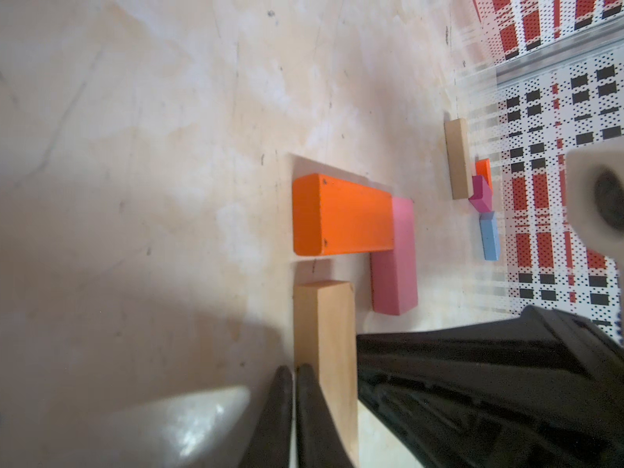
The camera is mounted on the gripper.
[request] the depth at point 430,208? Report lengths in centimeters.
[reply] About 23.4 cm from the camera.
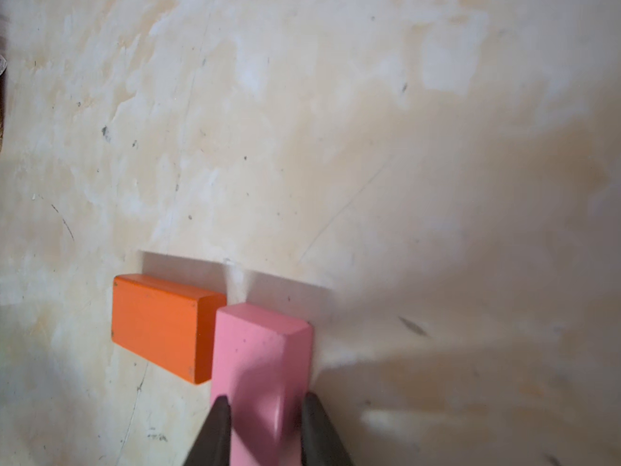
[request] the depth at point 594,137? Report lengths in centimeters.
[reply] About 7.1 cm from the camera.
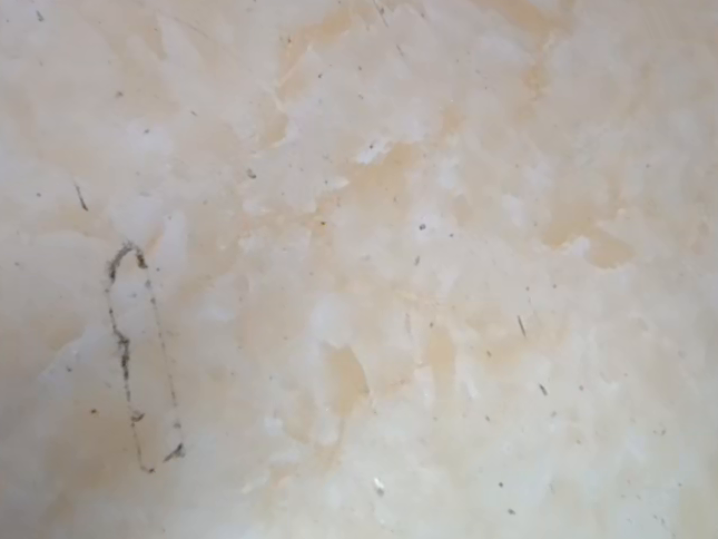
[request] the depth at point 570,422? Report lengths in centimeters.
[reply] About 26.9 cm from the camera.
